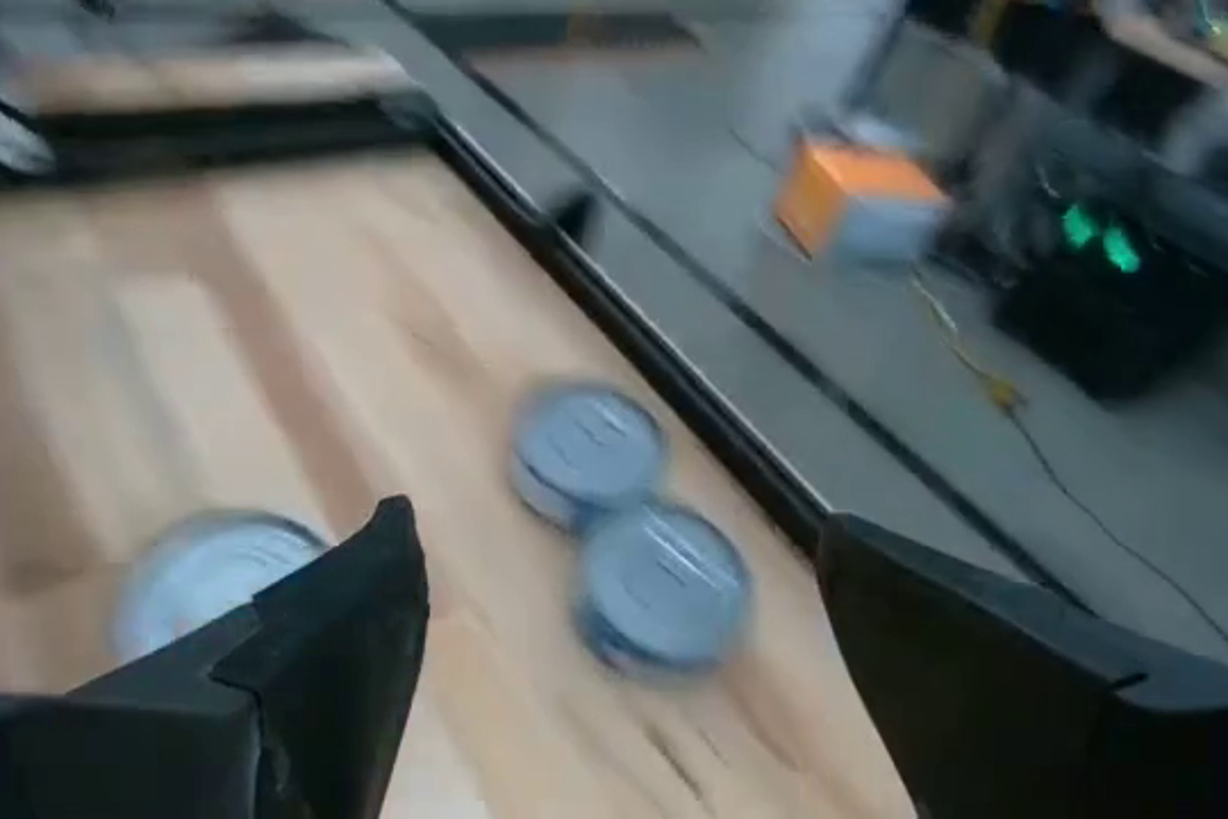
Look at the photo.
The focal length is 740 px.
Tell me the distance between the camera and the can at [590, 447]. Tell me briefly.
About 40.0 cm.
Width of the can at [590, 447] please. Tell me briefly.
8.0 cm wide.
